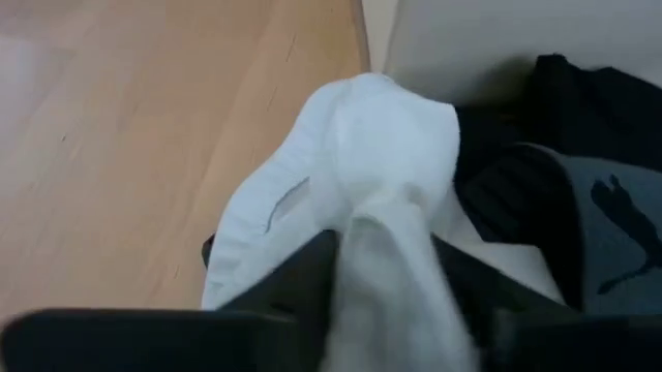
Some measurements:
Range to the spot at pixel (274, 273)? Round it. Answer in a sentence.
The depth of the spot at pixel (274, 273) is 3 in.

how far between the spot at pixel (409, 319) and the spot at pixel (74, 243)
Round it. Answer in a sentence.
The distance of the spot at pixel (409, 319) from the spot at pixel (74, 243) is about 6 in.

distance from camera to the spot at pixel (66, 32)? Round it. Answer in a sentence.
The spot at pixel (66, 32) lies at roughly 7 in from the camera.

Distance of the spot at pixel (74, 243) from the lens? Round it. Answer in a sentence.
Seen from the camera, the spot at pixel (74, 243) lies at a depth of 6 in.

